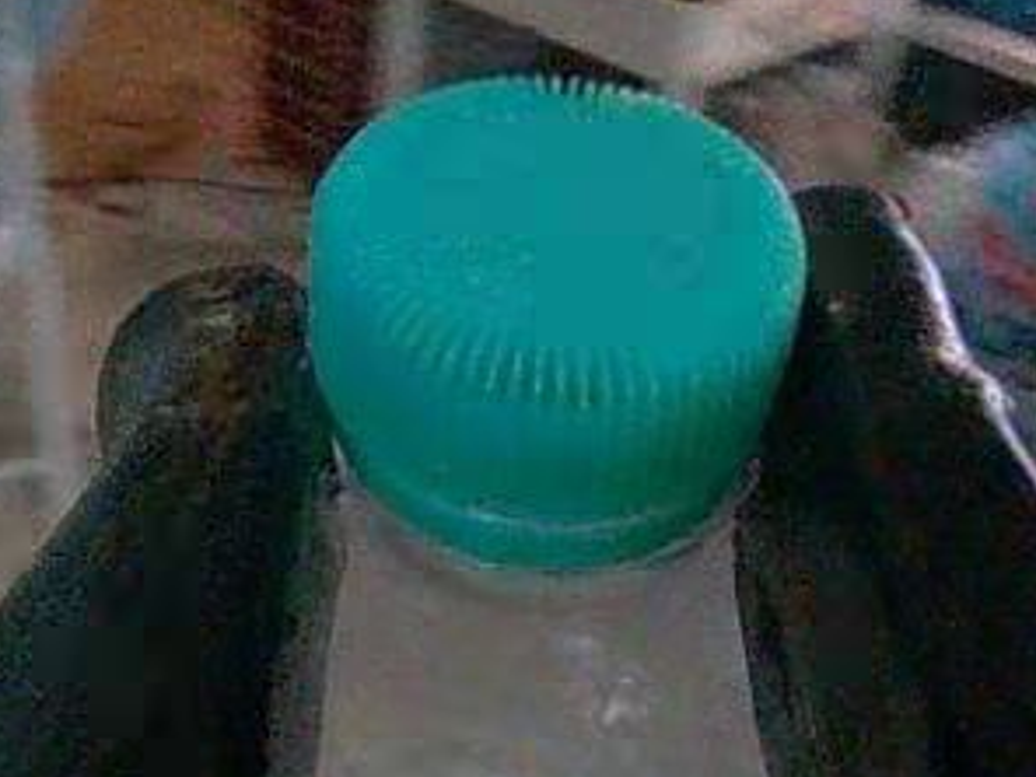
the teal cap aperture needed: 2.8 centimetres.
